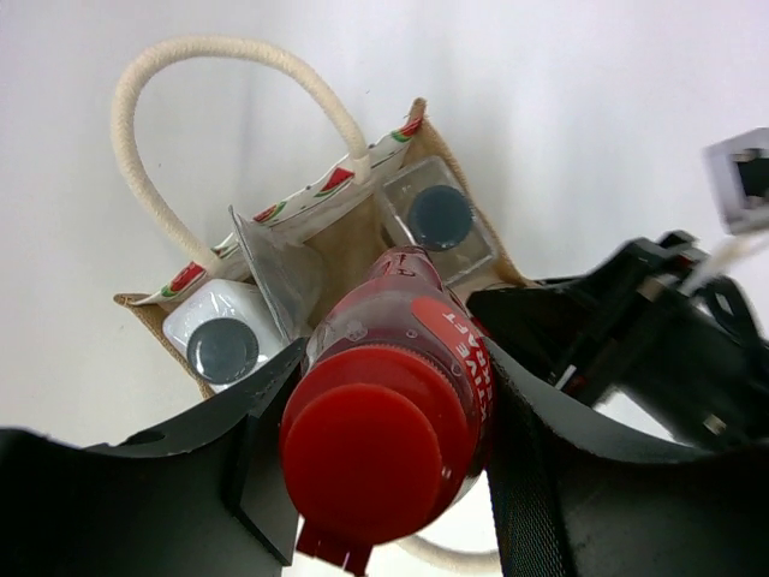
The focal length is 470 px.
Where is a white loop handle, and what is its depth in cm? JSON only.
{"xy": [166, 53], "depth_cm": 20.4}
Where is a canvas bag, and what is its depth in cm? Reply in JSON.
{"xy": [338, 228], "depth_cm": 42.2}
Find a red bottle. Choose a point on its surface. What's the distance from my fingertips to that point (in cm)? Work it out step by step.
Where the fingertips would meet: pixel (393, 349), depth ~ 14.9 cm
Red bottle: pixel (388, 414), depth ~ 7.5 cm
Forward = object depth - fingertip depth = 7.5 - 14.9 = -7.4 cm
Right of the fingertips ~ -0.1 cm
Down from the fingertips ~ 0.1 cm
Total distance = sqrt(forward**2 + right**2 + down**2) = sqrt((-7.4)**2 + (-0.1)**2 + 0.1**2) = 7.4 cm
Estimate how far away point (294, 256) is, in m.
0.330
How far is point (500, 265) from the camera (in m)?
0.278
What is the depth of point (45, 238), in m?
0.418
